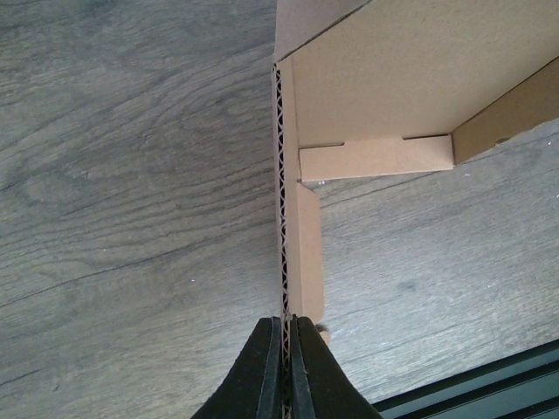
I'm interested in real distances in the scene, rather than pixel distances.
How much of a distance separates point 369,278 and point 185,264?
0.164 m

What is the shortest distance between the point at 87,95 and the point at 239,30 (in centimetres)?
15.2

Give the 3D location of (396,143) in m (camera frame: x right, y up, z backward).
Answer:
(0.095, 0.057, -0.284)

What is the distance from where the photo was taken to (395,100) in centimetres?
20.2

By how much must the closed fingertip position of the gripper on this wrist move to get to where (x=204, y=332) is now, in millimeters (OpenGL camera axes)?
(-69, -71, -206)

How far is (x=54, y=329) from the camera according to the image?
0.298m

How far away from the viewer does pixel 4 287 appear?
11.79 inches

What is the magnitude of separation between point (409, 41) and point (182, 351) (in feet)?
0.941

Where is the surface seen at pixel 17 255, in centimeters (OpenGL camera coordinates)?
(-23.6, -3.8, -30.1)

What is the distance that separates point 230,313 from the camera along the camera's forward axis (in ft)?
0.990

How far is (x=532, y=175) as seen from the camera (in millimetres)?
312

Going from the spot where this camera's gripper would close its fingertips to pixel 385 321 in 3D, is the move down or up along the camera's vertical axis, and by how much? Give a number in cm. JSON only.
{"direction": "down", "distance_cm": 6.2}

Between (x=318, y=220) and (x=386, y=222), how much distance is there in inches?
2.45

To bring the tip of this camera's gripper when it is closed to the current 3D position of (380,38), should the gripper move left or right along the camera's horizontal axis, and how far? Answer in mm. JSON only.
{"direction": "right", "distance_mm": 38}

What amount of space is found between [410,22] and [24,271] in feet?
1.148

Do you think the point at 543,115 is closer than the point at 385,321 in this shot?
Yes

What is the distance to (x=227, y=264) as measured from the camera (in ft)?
0.997

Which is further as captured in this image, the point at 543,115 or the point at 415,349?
the point at 415,349

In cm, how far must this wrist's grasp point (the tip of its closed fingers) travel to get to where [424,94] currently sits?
16.3

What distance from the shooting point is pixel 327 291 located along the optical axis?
0.304m

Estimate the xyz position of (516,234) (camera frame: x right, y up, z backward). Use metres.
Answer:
(0.213, -0.020, -0.309)

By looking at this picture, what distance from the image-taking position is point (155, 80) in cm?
31.1

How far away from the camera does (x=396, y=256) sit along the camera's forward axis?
0.306 metres

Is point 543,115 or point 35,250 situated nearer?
point 543,115

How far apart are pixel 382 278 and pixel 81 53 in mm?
342
